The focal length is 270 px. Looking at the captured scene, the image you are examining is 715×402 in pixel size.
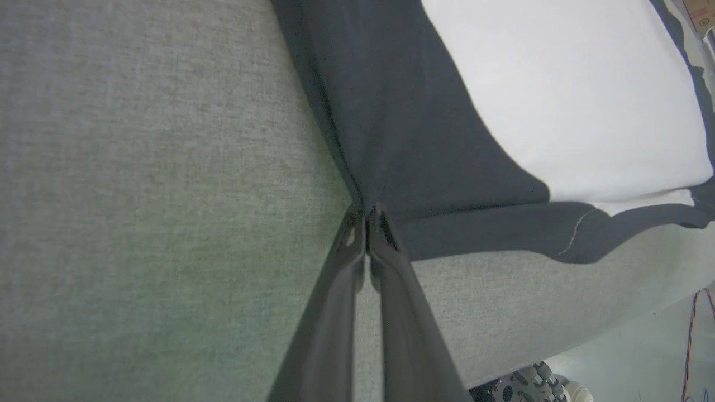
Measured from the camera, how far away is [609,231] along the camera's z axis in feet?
0.670

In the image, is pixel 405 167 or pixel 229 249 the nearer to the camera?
pixel 229 249

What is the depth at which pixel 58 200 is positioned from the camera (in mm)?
84

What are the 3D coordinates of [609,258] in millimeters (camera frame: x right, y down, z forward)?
(203, 55, 211)

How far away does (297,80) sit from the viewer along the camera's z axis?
0.376 ft

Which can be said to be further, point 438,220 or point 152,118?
point 438,220

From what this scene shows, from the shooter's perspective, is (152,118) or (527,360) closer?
(152,118)

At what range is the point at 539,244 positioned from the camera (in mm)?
175

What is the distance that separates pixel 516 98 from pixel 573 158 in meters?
0.064

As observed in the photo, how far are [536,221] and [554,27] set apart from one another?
128mm

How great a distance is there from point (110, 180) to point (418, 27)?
0.139m

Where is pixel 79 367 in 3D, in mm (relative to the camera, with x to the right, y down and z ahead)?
(-95, 61, 88)

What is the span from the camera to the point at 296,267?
116 millimetres

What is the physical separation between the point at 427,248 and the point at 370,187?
51 millimetres

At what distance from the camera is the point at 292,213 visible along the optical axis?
0.114 meters

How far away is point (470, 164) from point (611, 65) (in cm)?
16.4

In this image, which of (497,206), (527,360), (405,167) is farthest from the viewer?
(527,360)

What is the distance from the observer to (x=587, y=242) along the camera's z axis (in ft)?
0.641

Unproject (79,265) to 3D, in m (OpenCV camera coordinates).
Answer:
(-0.091, 0.025, 0.087)

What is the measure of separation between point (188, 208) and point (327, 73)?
0.246ft

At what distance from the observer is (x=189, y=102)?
0.099m

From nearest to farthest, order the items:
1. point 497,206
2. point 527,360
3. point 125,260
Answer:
point 125,260
point 497,206
point 527,360

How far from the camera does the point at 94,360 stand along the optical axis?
0.090m
